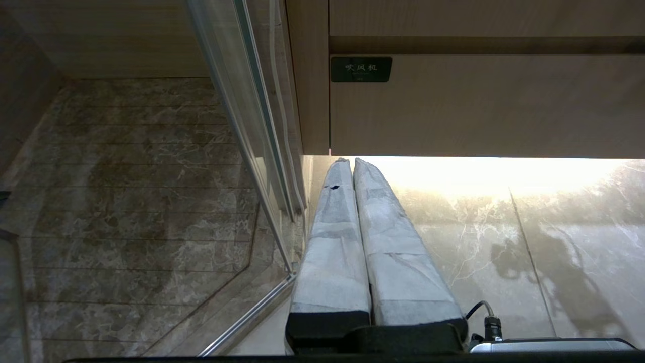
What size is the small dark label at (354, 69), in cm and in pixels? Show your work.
True size: about 9.3 cm
Edges: (330, 69), (390, 69)
Size in the image = 390 - 330 = 60 px
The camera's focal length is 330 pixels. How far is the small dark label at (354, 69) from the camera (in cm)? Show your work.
Depth = focal length * true size / size in the image = 330 * 9.3 / 60 = 51.2 cm
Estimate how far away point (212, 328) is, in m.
0.675
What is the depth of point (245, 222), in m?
0.806
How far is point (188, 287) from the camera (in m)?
0.719
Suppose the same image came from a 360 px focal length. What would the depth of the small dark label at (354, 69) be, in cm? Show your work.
Depth = focal length * true size / size in the image = 360 * 9.3 / 60 = 55.8 cm
